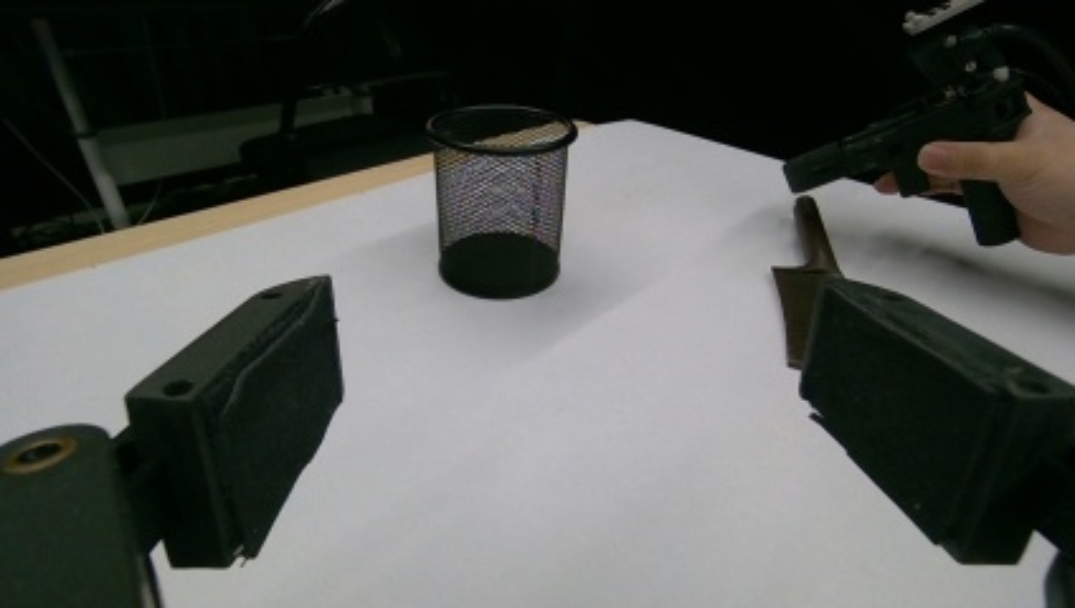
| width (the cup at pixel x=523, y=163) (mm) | 77 |
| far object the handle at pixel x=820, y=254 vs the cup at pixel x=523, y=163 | handle |
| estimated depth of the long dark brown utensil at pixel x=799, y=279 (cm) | 37.5 |
